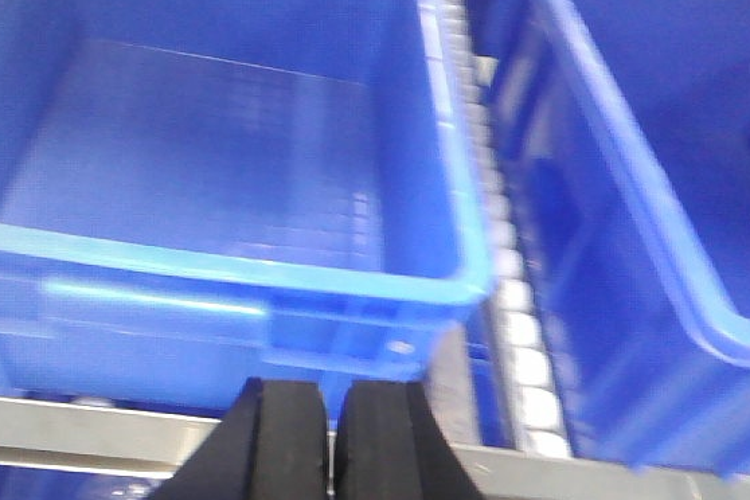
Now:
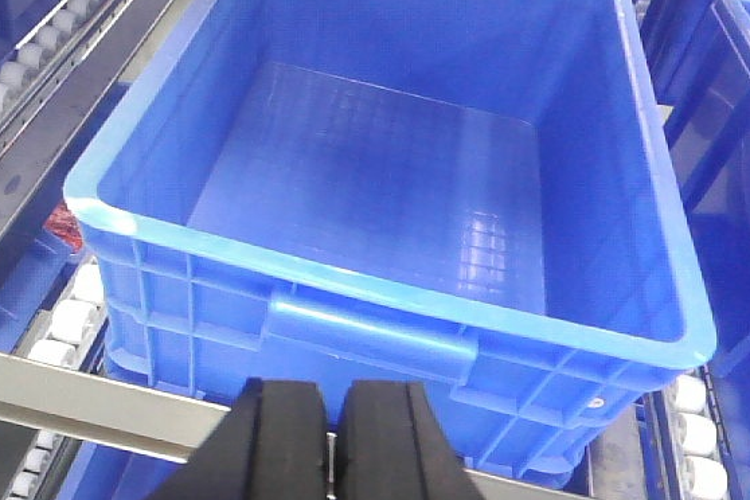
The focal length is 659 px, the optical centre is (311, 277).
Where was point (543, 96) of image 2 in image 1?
[370, 54]
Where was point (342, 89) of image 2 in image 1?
[169, 62]
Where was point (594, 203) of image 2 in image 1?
[407, 154]
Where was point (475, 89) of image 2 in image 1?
[304, 52]
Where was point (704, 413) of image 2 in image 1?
[534, 348]
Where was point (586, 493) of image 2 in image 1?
hidden
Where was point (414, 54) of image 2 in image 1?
[238, 20]
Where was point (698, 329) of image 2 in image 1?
[476, 263]
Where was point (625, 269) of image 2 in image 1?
[426, 214]
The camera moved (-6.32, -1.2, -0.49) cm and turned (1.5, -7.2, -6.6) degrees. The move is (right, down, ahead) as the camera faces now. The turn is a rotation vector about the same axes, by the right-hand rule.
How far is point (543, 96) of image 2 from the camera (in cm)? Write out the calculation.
Same point in image 1: (370, 54)
Lens distortion: small
Corrected for the turn = (370, 54) rotated by (-1.5, 7.2, 6.6) degrees = (479, 82)
Parallax in x = 479 − 543 = -64 px
Pixels from centre = 479 − 311 = 168 px
Depth = (focal length × move right − pixels from centre × move ahead) / parallax = (659 × (-6.32) − 168 × (-0.49)) / (-64) = (-4164.88 − (-82.32)) / (-64) = -4082.56 / (-64) = 63.8 cm
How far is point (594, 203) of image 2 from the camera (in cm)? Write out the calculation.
Same point in image 1: (407, 154)
Lens distortion: small
Corrected for the turn = (407, 154) rotated by (-1.5, 7.2, 6.6) degrees = (506, 186)
Parallax in x = 506 − 594 = -88 px
Pixels from centre = 506 − 311 = 195 px
Depth = (focal length × move right − pixels from centre × move ahead) / parallax = (659 × (-6.32) − 195 × (-0.49)) / (-88) = (-4164.88 − (-95.55)) / (-88) = -4069.33 / (-88) = 46.2 cm
